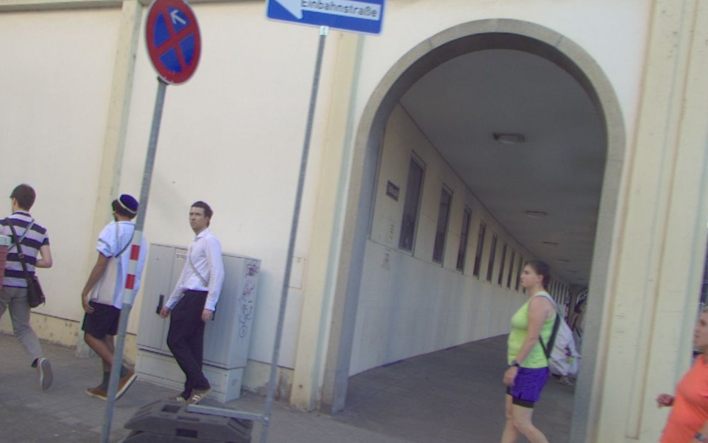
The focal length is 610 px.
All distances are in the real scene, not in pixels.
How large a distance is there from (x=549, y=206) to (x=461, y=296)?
10.1 feet

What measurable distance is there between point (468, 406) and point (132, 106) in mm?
5324

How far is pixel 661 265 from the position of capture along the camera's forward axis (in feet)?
17.1

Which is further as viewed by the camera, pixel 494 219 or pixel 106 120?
pixel 494 219

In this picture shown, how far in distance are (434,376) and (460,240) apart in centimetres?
571

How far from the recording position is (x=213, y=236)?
5619 millimetres

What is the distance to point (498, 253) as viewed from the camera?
70.2 feet

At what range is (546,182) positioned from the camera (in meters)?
13.1

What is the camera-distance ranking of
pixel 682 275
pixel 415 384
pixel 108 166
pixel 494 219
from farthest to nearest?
pixel 494 219, pixel 415 384, pixel 108 166, pixel 682 275

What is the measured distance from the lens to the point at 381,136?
6439 mm

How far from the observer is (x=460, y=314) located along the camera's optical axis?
15905mm

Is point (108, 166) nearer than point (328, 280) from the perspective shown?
No

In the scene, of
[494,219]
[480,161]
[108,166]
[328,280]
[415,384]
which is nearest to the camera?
[328,280]

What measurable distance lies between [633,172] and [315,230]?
284cm

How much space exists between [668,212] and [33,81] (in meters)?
7.27

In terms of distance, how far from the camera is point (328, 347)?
6.07 meters

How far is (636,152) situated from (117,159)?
17.6 ft

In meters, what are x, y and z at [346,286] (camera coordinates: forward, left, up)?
(6.03, 0.08, -0.61)

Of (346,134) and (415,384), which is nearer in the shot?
(346,134)

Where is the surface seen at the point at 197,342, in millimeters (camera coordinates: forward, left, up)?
(5568, 1467, -1085)

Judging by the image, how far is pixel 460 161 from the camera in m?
12.3

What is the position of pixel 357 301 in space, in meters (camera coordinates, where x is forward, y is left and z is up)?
(6.33, -0.03, -0.79)

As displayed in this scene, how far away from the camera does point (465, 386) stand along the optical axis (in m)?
9.04
